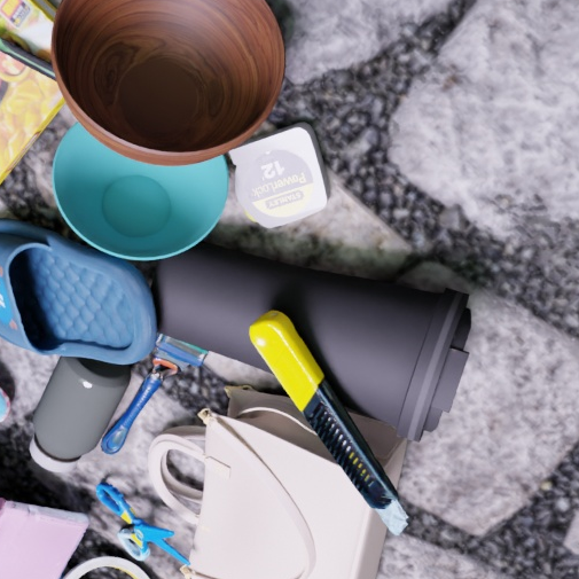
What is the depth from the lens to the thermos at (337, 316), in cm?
73.9
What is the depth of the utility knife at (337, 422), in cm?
70.4
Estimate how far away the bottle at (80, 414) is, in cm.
85.7
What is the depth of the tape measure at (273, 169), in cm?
73.2
